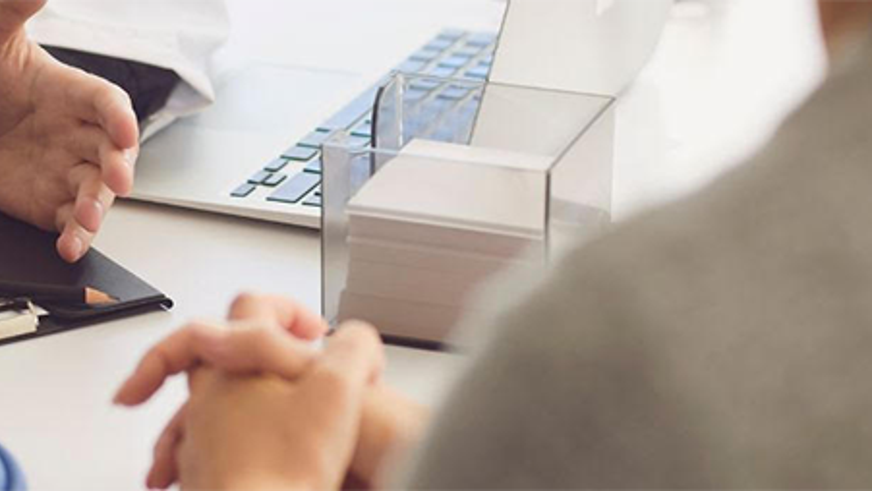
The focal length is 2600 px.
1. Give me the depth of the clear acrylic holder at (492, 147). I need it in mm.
1172 mm
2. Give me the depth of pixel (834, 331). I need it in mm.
634 mm
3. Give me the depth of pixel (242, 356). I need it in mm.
967 mm
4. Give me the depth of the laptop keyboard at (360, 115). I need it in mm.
1395 mm
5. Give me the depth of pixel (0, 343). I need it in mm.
1150 mm
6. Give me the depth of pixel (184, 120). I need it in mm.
1424 mm
